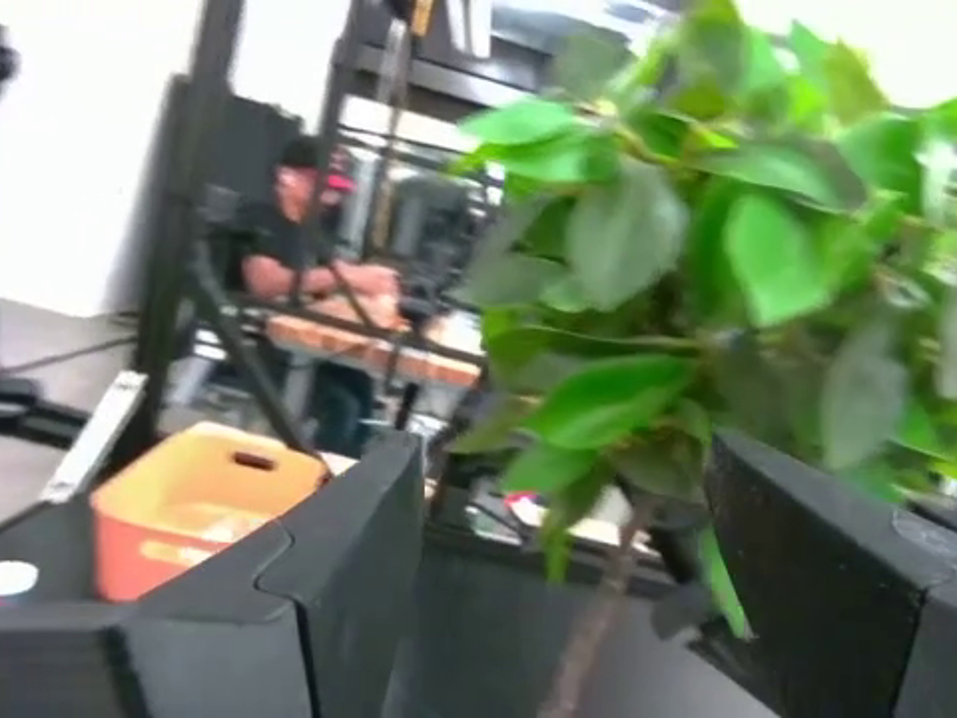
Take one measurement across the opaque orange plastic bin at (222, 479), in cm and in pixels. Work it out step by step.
Physical span ≈ 20.7 cm
Edges: (97, 550), (280, 444)
Apparent span = sqrt((280 - 97)^2 + (550 - 444)^2) = 211 px
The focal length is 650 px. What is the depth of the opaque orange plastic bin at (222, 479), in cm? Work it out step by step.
Distance from the camera = focal length * physical span / apparent span = 650 * 20.7 / 211 = 63.8 cm
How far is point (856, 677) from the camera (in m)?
0.07
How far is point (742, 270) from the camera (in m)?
0.17
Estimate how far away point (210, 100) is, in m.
0.69
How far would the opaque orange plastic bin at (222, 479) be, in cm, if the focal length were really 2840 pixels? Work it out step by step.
Distance from the camera = focal length * physical span / apparent span = 2840 * 20.7 / 211 = 278.6 cm
